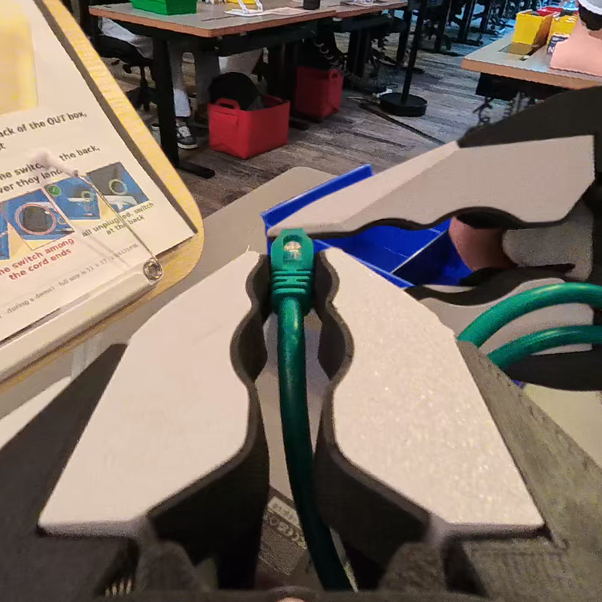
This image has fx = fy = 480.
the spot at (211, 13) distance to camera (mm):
2387
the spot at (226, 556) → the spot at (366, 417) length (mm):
282
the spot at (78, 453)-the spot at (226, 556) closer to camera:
spot at (78, 453)
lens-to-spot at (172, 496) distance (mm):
66
